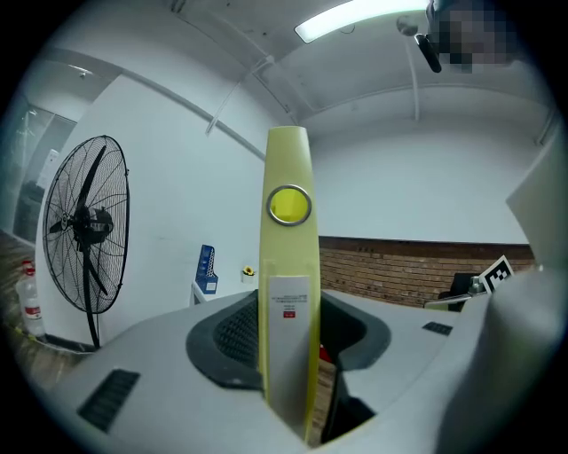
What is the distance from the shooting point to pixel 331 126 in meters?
1.725

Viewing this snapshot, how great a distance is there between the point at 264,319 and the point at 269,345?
0.072ft

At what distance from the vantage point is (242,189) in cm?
124.1

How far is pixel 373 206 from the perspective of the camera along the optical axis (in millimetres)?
1300

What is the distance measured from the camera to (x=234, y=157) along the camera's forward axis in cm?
115.2

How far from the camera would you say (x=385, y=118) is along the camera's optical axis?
4.289 ft

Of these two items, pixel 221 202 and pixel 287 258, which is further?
pixel 221 202

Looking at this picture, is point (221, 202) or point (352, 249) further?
point (352, 249)

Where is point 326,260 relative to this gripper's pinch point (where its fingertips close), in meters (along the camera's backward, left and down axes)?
(-1.464, -0.512, 0.380)

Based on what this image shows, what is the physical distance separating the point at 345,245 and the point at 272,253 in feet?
5.147

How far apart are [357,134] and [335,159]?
533mm

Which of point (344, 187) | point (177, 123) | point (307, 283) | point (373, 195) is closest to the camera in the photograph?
point (307, 283)

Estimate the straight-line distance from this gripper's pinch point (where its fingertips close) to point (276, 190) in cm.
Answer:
8.5

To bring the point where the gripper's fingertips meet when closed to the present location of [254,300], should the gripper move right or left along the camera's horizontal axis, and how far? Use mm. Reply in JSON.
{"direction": "left", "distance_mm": 29}

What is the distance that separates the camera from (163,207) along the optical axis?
0.741 meters

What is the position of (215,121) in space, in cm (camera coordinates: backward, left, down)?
(-91.6, 59.6, -89.9)

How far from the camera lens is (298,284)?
0.091m

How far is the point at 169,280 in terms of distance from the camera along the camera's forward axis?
748 mm

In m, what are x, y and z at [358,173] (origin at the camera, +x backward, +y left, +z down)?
(-1.475, -0.920, -0.644)

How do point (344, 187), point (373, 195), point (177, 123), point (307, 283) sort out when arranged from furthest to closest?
point (344, 187)
point (373, 195)
point (177, 123)
point (307, 283)

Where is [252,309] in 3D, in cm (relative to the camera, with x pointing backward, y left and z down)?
(-8.4, 2.2, 5.9)

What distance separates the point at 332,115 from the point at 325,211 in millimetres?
1427

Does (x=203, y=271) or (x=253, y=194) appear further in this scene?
(x=253, y=194)

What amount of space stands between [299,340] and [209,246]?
1090mm

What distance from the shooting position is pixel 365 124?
4.999 feet

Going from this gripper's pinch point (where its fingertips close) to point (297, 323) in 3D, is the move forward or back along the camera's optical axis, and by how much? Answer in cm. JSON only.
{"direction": "back", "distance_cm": 2.7}

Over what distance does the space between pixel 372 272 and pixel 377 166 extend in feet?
4.049
